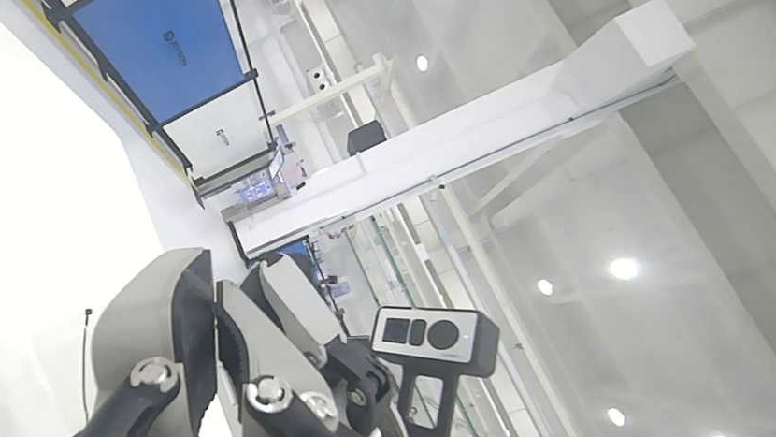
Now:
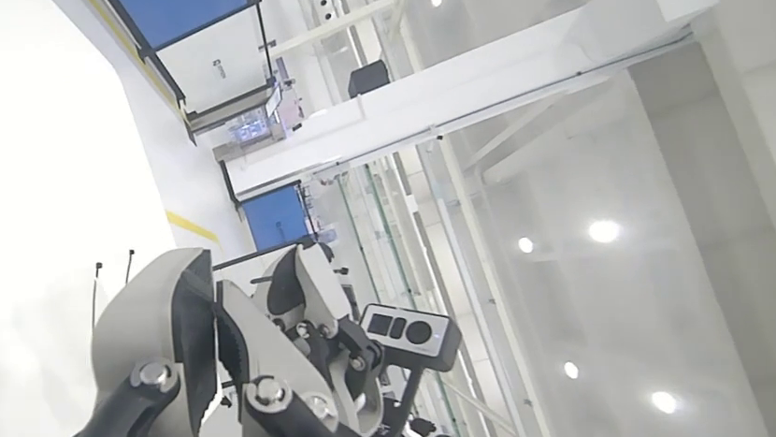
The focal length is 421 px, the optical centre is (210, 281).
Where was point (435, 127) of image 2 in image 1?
[435, 178]
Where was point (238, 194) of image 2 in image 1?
[248, 251]
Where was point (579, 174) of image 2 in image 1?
[588, 214]
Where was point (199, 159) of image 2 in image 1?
[207, 221]
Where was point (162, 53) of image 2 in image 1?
[168, 127]
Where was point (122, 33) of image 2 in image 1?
[131, 111]
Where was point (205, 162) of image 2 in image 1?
[213, 223]
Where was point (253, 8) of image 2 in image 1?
[251, 83]
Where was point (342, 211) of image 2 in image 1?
[353, 264]
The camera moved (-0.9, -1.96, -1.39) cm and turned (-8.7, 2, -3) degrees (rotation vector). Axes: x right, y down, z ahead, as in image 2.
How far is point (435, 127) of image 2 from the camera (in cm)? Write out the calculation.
Same point in image 1: (435, 178)
Lens distortion: small
With the camera's turn undone = (435, 178) rotated by (8.7, -2, 3) degrees = (434, 122)
Parallax in y = 122 - 127 = -5 px, too small to triangulate
Estimated depth ≈ 322.6 cm
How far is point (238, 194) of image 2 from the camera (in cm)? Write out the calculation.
Same point in image 1: (248, 251)
Lens distortion: small
With the camera's turn undone = (248, 251) rotated by (8.7, -2, 3) degrees = (237, 187)
Parallax in y = 187 - 194 = -7 px, too small to triangulate
Estimated depth ≈ 428.5 cm
